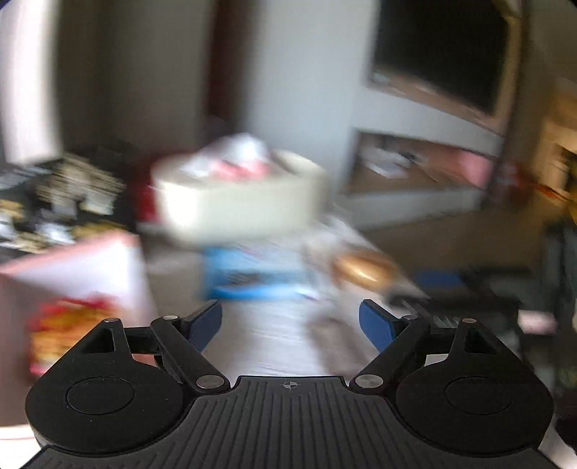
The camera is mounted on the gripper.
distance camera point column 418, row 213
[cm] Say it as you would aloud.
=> One hundred sixty-two centimetres
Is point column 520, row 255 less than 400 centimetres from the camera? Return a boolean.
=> True
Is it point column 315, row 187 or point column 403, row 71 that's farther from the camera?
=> Point column 403, row 71
